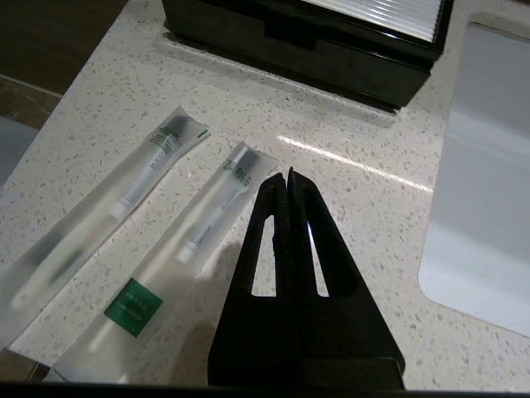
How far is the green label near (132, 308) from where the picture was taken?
23 cm, roughly.
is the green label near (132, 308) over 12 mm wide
Yes.
